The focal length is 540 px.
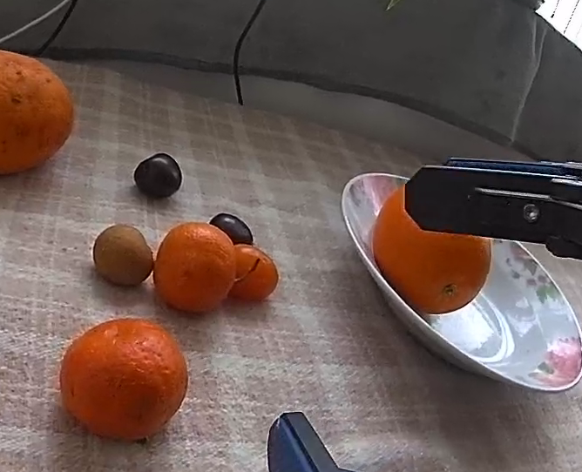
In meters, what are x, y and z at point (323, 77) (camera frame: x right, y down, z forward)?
(0.035, -0.141, 0.471)

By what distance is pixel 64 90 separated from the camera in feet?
0.805

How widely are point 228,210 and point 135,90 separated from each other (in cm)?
14.5

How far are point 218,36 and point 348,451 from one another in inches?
13.38

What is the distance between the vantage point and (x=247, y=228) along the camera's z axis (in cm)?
26.5

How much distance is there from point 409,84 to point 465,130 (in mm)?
71

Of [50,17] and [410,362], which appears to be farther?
[50,17]

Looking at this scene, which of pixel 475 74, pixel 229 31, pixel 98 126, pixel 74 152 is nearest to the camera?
pixel 74 152

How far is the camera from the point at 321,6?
0.429m

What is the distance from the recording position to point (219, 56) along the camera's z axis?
16.85 inches

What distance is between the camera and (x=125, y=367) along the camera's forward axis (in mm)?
147

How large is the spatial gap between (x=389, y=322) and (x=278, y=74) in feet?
0.862

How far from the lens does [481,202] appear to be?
0.145 metres

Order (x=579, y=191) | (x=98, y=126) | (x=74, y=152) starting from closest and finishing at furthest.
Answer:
(x=579, y=191)
(x=74, y=152)
(x=98, y=126)

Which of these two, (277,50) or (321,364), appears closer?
(321,364)

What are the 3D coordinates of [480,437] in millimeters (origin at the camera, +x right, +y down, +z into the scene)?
(99, 93, 239)

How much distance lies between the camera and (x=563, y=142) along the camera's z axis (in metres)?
0.598

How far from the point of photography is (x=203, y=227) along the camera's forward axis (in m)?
0.216

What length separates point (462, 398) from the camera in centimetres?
25.6

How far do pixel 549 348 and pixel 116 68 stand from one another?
1.217 ft

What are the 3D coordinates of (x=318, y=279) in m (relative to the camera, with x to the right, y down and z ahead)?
(0.015, 0.022, 0.285)

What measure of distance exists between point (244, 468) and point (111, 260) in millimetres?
99

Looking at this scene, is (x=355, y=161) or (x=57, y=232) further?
(x=355, y=161)
